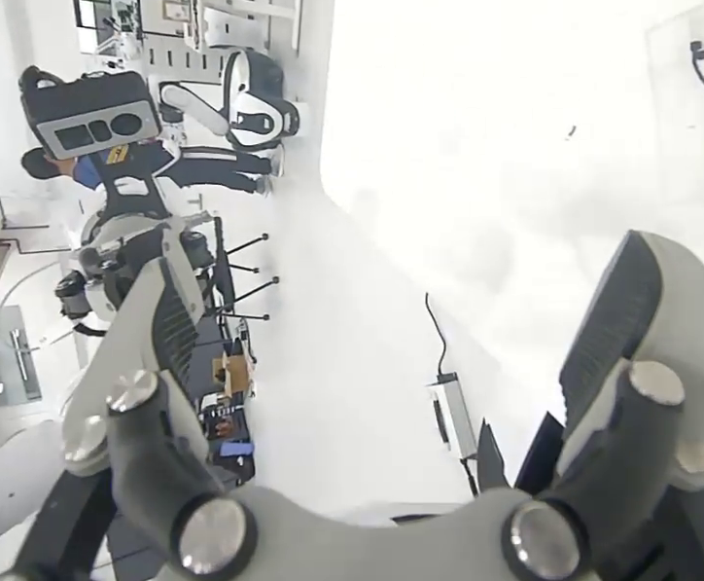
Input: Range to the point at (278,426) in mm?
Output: 4103 millimetres
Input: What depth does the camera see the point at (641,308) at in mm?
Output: 79 millimetres
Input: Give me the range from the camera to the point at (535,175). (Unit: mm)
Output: 319 millimetres
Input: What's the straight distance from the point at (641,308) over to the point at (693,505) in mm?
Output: 32 millimetres
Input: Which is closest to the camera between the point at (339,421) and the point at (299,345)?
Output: the point at (339,421)
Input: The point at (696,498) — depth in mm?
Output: 73 millimetres
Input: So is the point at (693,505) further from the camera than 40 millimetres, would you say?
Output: yep
